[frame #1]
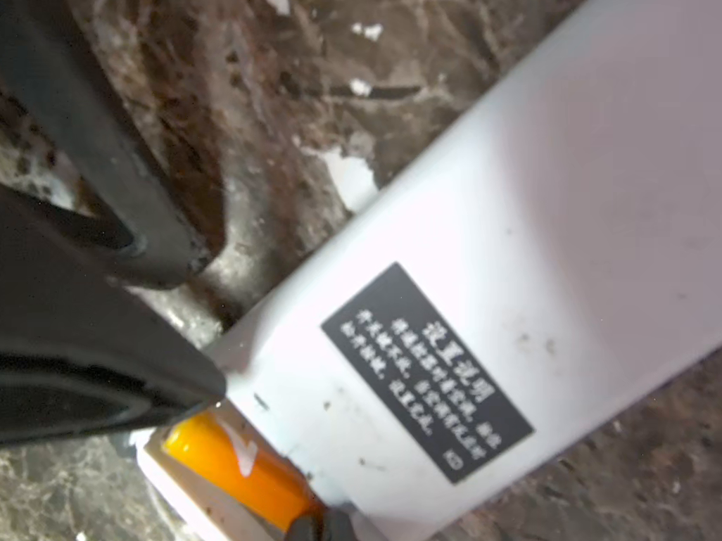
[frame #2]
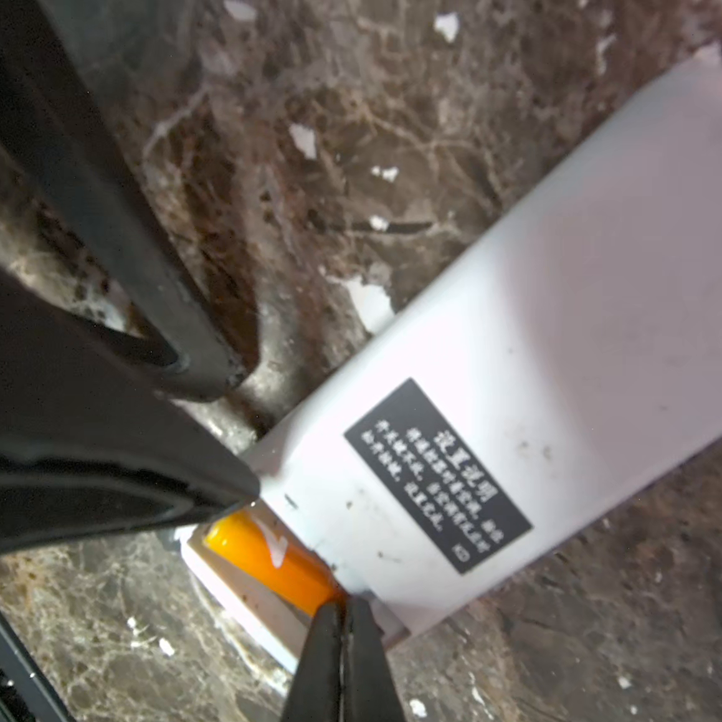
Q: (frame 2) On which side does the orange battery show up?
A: left
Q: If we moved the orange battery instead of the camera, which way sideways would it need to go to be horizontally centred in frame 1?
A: right
